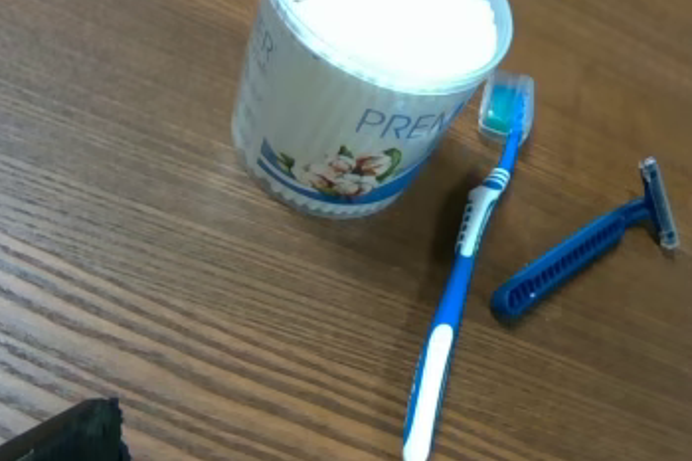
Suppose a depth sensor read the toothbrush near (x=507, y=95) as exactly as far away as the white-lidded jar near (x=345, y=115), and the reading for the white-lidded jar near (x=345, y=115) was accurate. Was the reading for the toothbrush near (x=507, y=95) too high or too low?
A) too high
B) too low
B) too low
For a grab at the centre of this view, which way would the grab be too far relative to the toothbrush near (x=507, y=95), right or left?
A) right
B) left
B) left
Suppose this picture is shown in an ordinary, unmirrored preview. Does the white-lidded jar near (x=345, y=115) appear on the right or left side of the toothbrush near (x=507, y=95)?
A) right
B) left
B) left
